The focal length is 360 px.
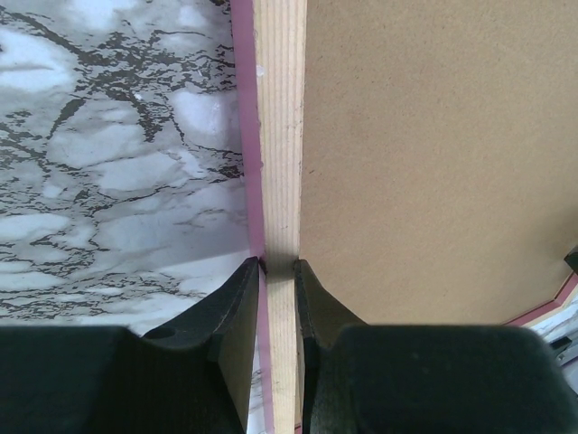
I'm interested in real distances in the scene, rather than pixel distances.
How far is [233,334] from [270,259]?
5.6 centimetres

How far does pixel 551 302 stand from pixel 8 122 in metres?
0.472

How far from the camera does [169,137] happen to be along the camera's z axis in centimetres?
11.7

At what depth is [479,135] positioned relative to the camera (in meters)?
0.177

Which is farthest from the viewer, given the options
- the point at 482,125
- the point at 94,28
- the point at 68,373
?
the point at 482,125

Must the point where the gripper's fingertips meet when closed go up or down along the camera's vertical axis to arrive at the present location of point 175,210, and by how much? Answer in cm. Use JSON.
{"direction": "up", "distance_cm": 2.3}

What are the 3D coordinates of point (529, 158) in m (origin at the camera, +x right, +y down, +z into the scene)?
(0.142, -0.037, 0.209)

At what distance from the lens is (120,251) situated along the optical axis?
5.26 inches

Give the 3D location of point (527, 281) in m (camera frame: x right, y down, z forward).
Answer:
(0.213, 0.055, 0.317)

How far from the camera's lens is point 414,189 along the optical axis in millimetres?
179

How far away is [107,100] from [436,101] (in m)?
0.129

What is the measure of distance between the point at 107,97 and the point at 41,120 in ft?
0.062

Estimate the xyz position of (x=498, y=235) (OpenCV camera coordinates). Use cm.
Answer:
(14.3, 1.0, 24.4)

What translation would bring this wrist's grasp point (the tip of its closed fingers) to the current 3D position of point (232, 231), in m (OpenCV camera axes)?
(-0.019, -0.015, 0.002)

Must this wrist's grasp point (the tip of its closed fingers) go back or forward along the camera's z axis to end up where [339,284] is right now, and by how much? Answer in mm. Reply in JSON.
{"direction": "forward", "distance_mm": 48}

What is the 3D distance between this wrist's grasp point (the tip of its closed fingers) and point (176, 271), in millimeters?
42

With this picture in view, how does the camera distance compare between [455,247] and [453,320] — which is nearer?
[455,247]

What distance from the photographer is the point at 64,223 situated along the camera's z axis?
0.119 metres

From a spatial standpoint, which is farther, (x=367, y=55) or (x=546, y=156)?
(x=546, y=156)

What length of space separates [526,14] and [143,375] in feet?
0.613

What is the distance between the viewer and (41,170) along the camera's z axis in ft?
0.349

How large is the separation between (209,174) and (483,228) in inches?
7.30

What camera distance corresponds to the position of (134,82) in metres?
0.103

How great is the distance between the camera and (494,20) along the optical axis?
0.141m

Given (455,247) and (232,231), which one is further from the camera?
(455,247)

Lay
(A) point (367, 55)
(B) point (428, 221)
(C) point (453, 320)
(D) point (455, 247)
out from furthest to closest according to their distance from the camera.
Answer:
(C) point (453, 320) > (D) point (455, 247) > (B) point (428, 221) > (A) point (367, 55)

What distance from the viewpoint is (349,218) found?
0.558ft
